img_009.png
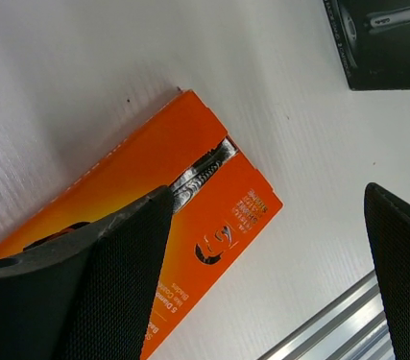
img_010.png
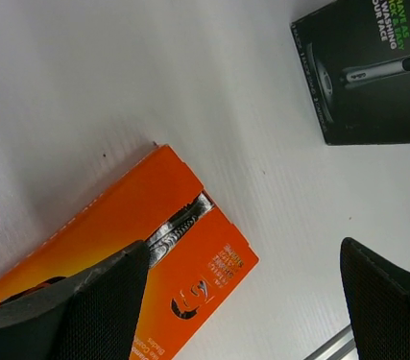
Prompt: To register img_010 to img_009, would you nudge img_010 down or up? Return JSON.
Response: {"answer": "up"}

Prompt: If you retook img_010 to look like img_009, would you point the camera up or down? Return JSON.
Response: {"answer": "down"}

